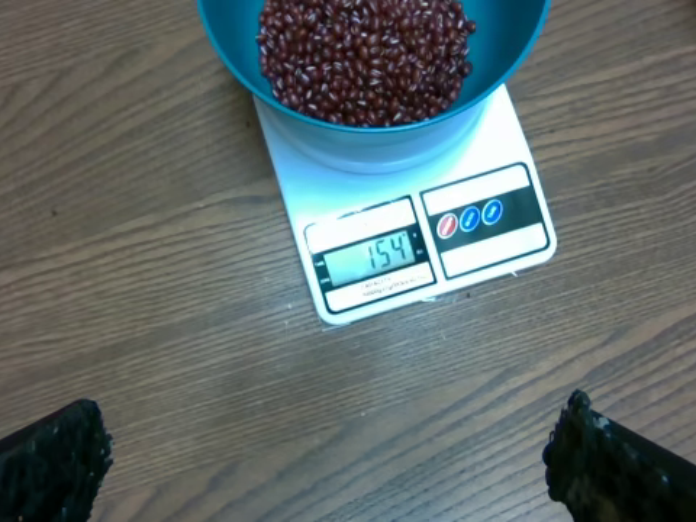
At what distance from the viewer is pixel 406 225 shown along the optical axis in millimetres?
284

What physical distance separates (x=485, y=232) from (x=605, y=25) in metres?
0.176

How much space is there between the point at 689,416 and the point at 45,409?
396 mm

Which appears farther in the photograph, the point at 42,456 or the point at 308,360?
the point at 308,360

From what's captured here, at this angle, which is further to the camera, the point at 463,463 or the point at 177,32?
the point at 177,32

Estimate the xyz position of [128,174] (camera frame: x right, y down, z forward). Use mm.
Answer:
(-145, -57, 306)

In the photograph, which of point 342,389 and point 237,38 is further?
point 342,389

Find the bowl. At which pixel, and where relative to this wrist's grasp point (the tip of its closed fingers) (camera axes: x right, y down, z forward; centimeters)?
(519, 58), offset (7.9, -12.3, 11.3)

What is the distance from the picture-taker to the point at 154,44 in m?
0.319

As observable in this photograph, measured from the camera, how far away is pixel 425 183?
0.935 feet

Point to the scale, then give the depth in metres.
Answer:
[371, 196], 0.284 metres

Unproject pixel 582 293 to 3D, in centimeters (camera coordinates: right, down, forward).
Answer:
(14.7, 2.1, 29.9)

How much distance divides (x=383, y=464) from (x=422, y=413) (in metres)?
0.038

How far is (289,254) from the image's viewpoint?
0.300m

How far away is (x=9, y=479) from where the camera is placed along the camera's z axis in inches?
2.68

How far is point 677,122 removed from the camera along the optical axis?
12.38 inches

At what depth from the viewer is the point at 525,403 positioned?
28.9 cm

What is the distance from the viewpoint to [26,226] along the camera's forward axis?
30.1 centimetres

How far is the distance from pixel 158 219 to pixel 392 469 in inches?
8.43
